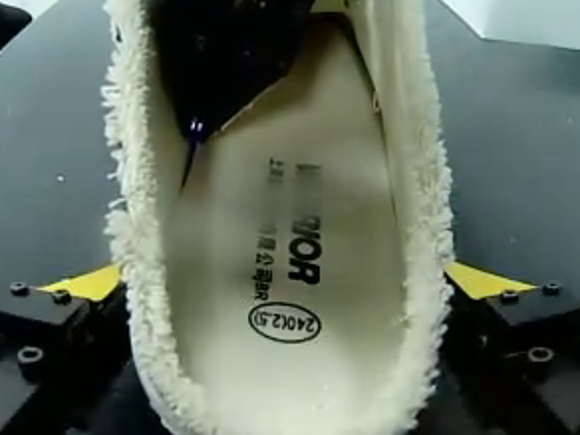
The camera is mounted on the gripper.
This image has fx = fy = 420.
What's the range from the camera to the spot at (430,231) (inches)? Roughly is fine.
4
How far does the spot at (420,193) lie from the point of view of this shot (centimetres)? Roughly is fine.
9
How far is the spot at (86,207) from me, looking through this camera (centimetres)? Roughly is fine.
15
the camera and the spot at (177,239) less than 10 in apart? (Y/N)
Y
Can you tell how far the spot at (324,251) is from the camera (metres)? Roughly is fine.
0.12
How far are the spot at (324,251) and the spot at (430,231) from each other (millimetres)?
35
